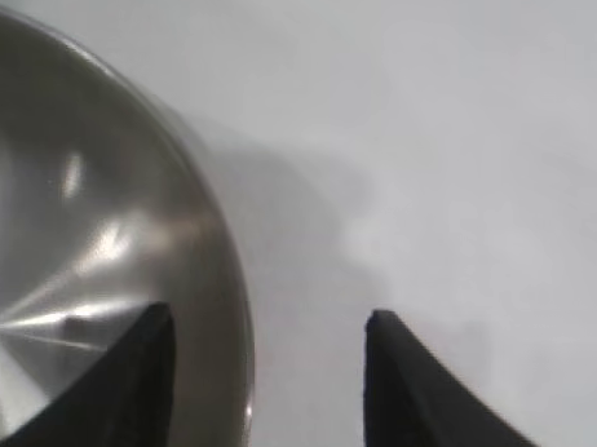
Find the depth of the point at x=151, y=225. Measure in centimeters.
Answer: about 26.0 cm
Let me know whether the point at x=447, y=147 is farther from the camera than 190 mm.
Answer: yes
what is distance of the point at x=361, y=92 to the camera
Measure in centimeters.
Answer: about 27.2 cm
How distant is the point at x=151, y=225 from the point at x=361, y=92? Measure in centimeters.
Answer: about 10.1 cm
